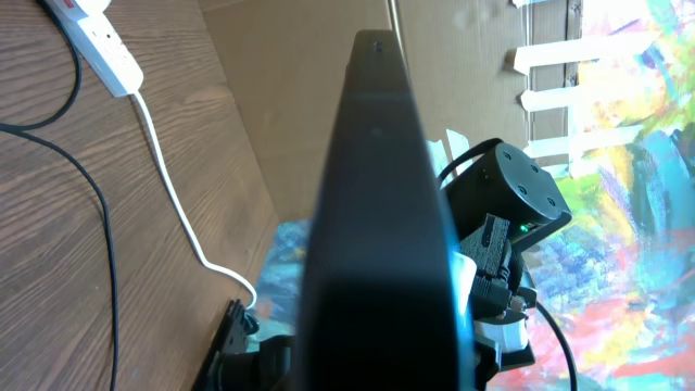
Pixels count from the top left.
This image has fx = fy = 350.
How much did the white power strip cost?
The photo doesn't show what the power strip cost, so I can't tell.
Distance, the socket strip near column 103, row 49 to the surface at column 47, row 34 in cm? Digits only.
5.6
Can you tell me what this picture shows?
A long dark object looms blurrily in front of a wood-grain surface with a white power strip and cables, with black equipment, cardboard and a colourful paint-like backdrop held by white tape behind it.
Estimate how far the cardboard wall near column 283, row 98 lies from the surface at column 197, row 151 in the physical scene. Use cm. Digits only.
30.6
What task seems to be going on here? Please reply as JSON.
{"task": "unclear", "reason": "a dark, blurry object fills the middle of the view, and no object is clearly being handled"}
